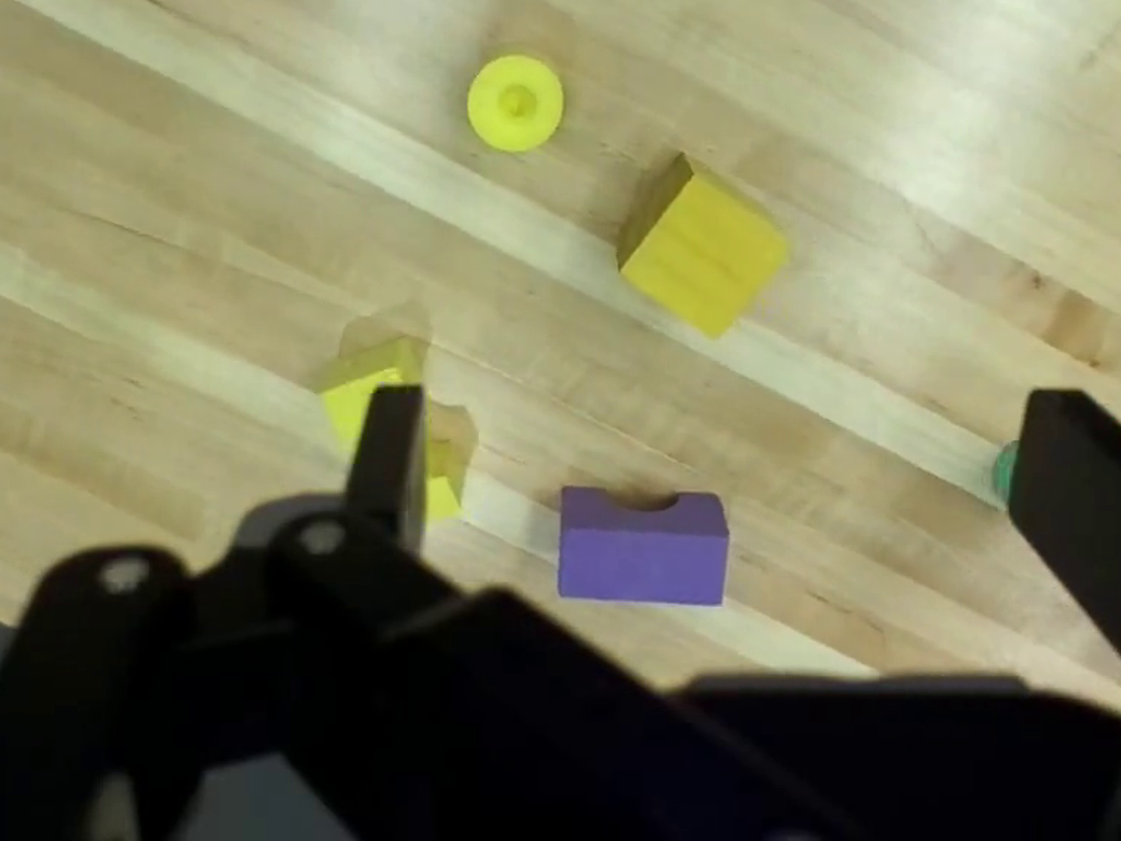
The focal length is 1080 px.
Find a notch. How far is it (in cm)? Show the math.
Location: (641, 561)
Opposite edges: (558, 542), (728, 551)
Span in the image = √((728 − 558)² + (551 − 542)²) = 170 px
Actual span ≈ 7.6 cm
Distance = focal length × actual span / span in the image = 1080 × 7.6 / 170 = 48.3 cm
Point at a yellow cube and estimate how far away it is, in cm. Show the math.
Location: (715, 257)
Opposite edges: (657, 302), (739, 194)
Span in the image = √((739 − 657)² + (302 − 194)²) = 136 px
Actual span ≈ 5.4 cm
Distance = focal length × actual span / span in the image = 1080 × 5.4 / 136 = 42.9 cm
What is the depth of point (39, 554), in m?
0.55
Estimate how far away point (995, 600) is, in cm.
53.5
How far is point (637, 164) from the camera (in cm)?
47.0
